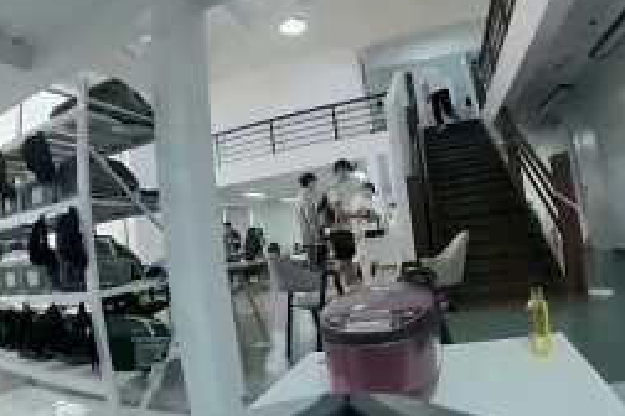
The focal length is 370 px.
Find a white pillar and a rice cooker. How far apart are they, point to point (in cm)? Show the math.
White pillar: pixel (189, 209), depth ≈ 180.4 cm
Rice cooker: pixel (380, 340), depth ≈ 66.4 cm
Difference across the image ≈ 85.3 cm
Depth difference = 180.4 - 66.4 = 114.0 cm
Straight-line distance = sqrt(difference across the image^2 + depth difference^2) = sqrt(85.3^2 + 114.0^2) = 142.4 cm
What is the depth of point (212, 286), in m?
1.869
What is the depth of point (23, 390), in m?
2.508
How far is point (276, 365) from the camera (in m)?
2.574
